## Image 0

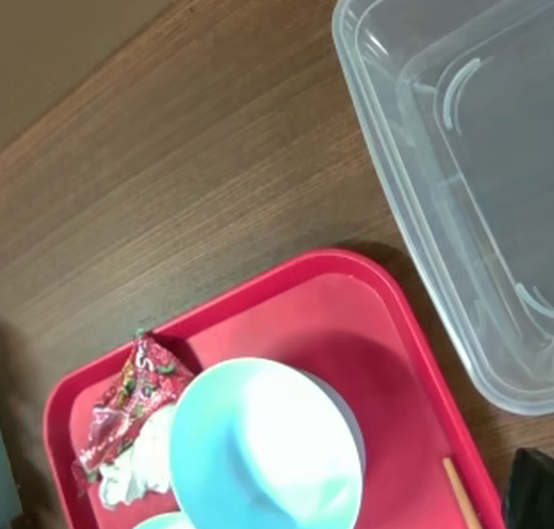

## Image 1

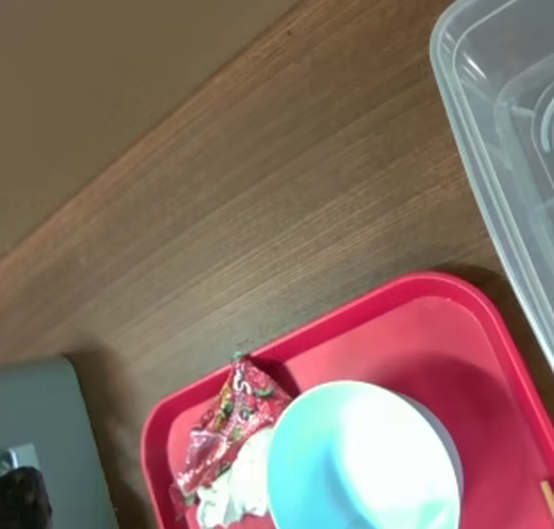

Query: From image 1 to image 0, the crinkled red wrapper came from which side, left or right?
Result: Right.
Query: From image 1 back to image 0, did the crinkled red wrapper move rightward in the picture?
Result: No.
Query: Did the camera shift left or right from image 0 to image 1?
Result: Left.
